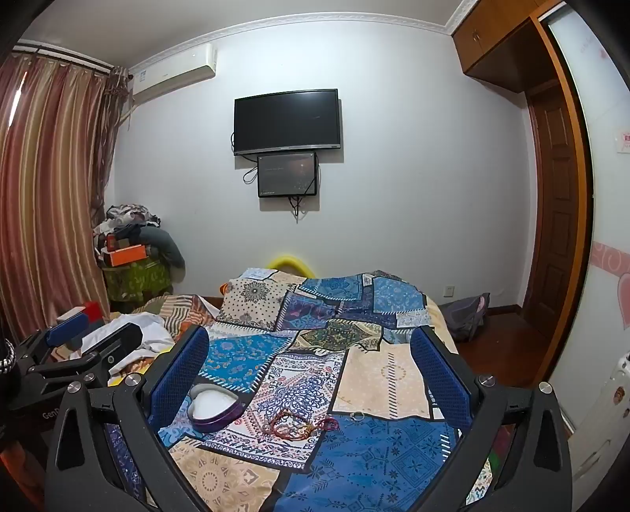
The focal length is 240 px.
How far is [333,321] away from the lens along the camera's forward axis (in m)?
0.700

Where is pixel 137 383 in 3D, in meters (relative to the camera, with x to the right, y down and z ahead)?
(-0.061, 0.044, 0.064)

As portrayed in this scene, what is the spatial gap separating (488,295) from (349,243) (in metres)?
1.119

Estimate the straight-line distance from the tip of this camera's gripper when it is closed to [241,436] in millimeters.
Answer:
270

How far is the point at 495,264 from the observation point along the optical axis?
1.553 metres

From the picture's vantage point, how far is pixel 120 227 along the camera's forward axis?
139.7 centimetres

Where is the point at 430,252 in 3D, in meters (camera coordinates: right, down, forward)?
(0.892, -0.063, 1.597)

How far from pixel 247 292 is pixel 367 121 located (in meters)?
1.354

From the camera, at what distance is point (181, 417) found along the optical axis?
324 mm

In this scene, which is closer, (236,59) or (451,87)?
(451,87)

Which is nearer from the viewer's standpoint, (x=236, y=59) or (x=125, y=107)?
(x=236, y=59)

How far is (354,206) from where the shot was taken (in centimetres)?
157.9

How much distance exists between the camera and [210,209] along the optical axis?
1.684m

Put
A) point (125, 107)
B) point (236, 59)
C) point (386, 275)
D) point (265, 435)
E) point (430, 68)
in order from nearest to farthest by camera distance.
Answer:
point (265, 435), point (386, 275), point (430, 68), point (236, 59), point (125, 107)

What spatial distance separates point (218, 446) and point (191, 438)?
9.0cm

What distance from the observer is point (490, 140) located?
4.319 feet

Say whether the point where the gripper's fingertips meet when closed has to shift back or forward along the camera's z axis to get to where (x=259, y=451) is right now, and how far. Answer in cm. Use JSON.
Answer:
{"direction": "forward", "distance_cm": 10.7}

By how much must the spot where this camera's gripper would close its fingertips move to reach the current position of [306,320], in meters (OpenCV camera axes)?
(-0.001, 0.170, 0.702)

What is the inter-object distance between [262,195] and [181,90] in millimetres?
1259

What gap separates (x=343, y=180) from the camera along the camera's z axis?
5.061ft

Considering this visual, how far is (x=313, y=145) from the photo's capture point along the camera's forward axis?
1441 millimetres

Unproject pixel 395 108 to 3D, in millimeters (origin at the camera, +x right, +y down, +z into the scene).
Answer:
(617, -1057, 1373)

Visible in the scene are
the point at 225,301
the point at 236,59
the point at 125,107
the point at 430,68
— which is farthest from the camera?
the point at 125,107

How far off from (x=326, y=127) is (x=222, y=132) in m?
0.768

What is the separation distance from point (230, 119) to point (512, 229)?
7.790 ft

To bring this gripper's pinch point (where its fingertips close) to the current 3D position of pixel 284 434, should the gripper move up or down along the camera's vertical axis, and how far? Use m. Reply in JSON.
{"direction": "down", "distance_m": 0.209}
